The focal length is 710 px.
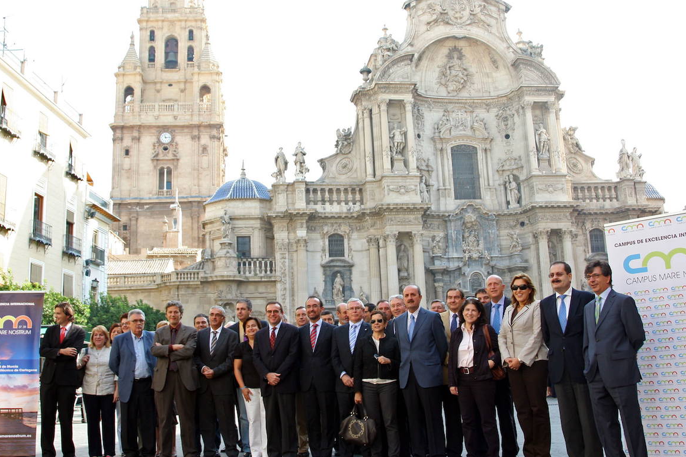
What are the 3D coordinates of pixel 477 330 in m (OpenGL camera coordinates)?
(1.56, -1.19, -8.31)

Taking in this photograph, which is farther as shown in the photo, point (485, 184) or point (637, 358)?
point (485, 184)

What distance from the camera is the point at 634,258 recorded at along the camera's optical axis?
761cm

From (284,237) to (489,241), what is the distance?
31.9 ft

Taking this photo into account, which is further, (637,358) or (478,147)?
(478,147)

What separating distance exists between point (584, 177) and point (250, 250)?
1703 centimetres

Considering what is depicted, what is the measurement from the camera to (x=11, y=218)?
928 inches

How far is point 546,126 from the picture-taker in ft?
115

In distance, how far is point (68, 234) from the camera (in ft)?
92.1

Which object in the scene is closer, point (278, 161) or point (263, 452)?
point (263, 452)

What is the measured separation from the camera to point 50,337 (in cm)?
970

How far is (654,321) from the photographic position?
743cm

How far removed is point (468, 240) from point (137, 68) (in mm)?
36650

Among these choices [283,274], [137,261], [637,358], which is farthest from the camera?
[137,261]

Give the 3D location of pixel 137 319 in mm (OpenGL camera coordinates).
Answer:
(-2821, -1249, -9802)

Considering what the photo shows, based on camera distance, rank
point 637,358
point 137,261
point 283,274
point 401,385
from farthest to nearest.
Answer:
point 137,261
point 283,274
point 401,385
point 637,358

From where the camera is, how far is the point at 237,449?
9983mm

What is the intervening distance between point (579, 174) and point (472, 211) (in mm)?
6288

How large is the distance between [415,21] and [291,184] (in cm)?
1063

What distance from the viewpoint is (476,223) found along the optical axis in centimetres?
3379

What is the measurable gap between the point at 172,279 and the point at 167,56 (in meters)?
33.4

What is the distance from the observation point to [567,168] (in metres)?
35.7

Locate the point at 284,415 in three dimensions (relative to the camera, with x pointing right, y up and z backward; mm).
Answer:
(-761, -2420, -9242)
